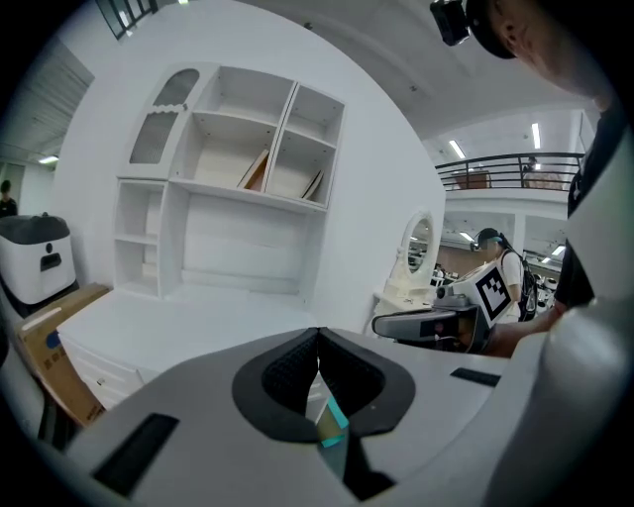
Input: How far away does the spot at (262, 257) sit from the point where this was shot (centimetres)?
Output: Approximately 84.7 centimetres.
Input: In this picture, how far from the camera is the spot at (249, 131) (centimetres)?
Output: It's about 55.8 centimetres away.
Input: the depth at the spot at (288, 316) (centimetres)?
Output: I'd say 66.8 centimetres.
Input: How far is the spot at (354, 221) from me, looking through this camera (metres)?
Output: The spot at (354, 221) sits about 1.013 metres away.
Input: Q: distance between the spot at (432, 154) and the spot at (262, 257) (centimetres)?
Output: It's about 530.3 centimetres.
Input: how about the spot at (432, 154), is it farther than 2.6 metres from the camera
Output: yes
